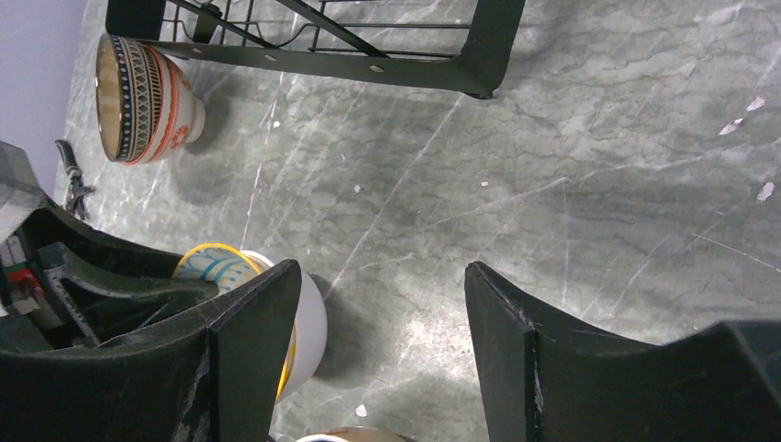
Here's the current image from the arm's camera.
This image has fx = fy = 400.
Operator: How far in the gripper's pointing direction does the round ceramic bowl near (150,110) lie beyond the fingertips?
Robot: 0.210 m
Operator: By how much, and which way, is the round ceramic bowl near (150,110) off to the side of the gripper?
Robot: 0.209 m to the left
